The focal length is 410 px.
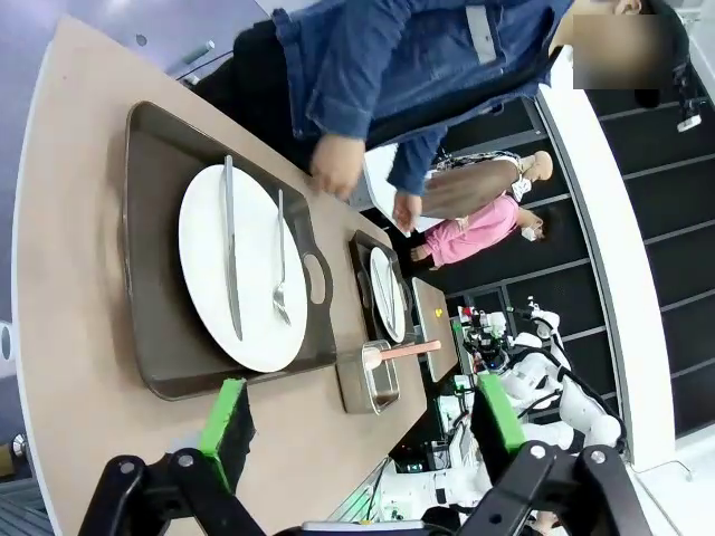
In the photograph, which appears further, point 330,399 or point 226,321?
point 330,399

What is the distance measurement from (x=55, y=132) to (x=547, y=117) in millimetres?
4812

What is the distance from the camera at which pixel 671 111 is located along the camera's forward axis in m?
3.42

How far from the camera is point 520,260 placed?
4.47 metres

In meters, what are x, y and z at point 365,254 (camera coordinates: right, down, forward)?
(0.022, -0.050, 1.001)

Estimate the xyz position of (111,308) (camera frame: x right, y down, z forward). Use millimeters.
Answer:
(-203, 29, 293)

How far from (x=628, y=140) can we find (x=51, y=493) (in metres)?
5.04

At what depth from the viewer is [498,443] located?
109 mm

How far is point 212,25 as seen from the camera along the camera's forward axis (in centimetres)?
210.7

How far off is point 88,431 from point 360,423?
545mm

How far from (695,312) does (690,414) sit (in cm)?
115.9

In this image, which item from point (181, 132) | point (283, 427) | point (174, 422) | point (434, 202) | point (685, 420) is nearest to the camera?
point (174, 422)

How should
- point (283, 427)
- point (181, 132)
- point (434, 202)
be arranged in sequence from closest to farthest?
point (181, 132) → point (283, 427) → point (434, 202)

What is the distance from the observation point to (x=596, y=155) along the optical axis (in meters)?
3.84

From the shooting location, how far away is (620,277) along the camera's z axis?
145.20 inches

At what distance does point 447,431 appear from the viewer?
211.2 cm

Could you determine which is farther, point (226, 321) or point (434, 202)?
point (434, 202)

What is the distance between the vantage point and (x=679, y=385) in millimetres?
3310

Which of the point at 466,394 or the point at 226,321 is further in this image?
the point at 466,394

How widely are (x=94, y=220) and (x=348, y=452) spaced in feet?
1.73

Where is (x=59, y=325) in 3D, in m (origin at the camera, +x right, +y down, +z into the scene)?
(-0.217, 0.037, 0.239)

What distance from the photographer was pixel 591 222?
3842 mm

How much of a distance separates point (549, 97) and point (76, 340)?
4.97 m
